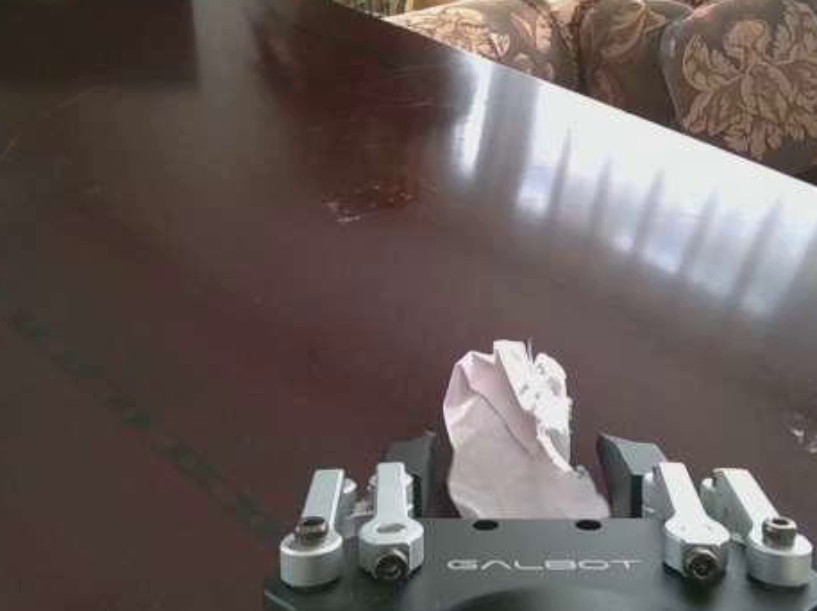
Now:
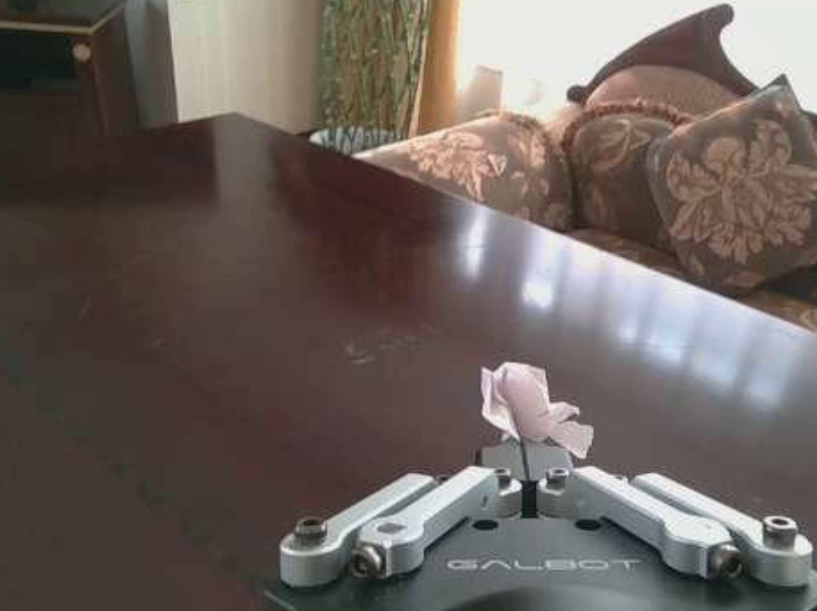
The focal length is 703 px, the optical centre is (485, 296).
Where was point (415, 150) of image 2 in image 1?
[411, 24]
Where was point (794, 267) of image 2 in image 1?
[814, 164]
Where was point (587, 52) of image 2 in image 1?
out of view
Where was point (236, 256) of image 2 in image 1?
[201, 102]
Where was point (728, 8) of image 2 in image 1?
out of view
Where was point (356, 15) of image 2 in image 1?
out of view
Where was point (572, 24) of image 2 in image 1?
out of view
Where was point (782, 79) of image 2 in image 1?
out of view
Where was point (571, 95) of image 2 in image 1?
out of view
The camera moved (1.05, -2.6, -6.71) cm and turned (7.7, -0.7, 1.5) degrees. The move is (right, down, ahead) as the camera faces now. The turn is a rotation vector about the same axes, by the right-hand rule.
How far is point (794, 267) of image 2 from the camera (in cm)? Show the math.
Match in image 1: (814, 164)
Lens distortion: small
Without the rotation = (814, 164) rotated by (-7.7, 0.7, -1.5) degrees = (817, 251)
Shift in x = 817 - 794 = 23 px
Pixels from centre = 817 - 485 = 332 px
Depth = (focal length × move right - pixels from centre × move ahead) / shift = (703 × 1.05 - 332 × (-6.71)) / 23 = (738.15 - (-2227.72)) / 23 = 2965.87 / 23 = 129.0 cm
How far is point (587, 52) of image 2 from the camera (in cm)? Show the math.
Match in image 1: out of view, so can't triangulate
Depth by eye ≈ 245.6 cm
